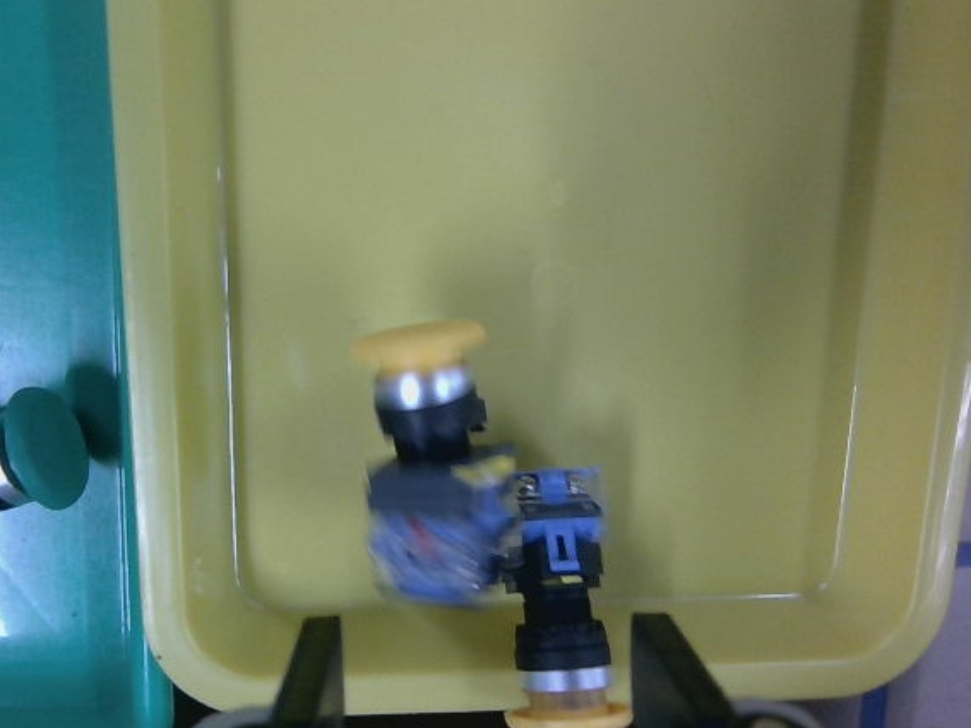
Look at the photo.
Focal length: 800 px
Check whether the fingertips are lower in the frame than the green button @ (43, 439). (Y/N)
Y
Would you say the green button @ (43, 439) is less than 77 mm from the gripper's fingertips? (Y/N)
N
